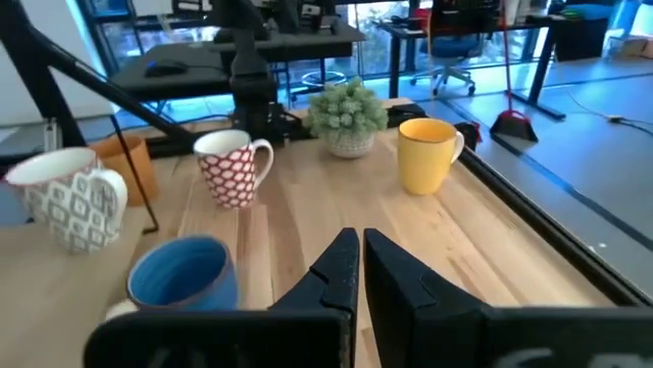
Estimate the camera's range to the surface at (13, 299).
1.1 feet
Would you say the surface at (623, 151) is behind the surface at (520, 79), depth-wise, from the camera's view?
No
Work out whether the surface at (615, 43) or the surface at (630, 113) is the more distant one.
The surface at (615, 43)
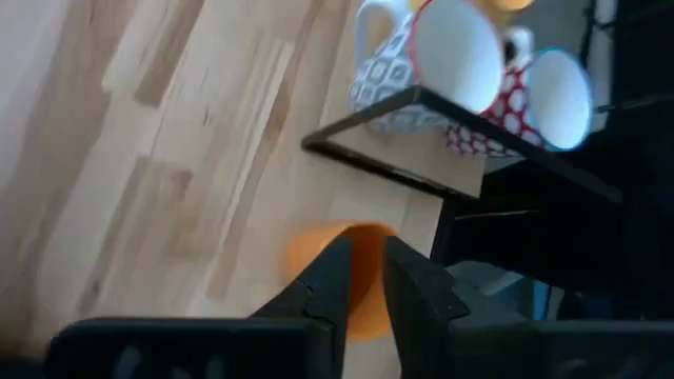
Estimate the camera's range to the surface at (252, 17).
1.1 feet
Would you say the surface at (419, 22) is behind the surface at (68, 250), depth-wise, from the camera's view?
No
